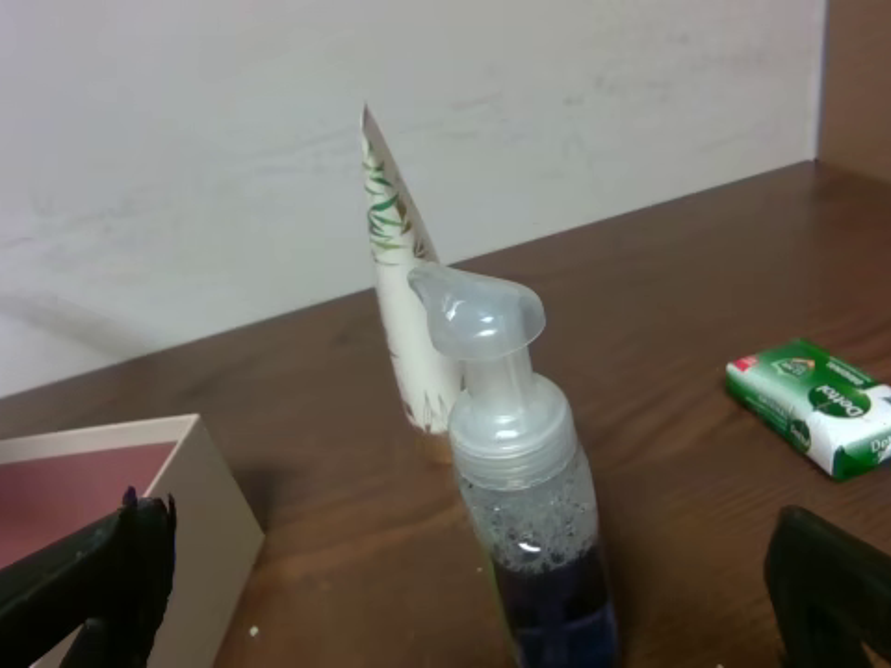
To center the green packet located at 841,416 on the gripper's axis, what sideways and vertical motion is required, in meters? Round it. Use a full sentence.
The alignment correction needed for the green packet located at 841,416 in the gripper's own frame is 0.19 m right and 0.09 m down.
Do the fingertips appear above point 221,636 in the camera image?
Yes.
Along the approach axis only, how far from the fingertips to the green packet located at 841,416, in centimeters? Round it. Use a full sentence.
Along the tool axis, the green packet located at 841,416 sits beyond the tool tip by 18 cm.
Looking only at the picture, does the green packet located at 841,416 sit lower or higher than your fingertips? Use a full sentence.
The green packet located at 841,416 is higher in the picture.
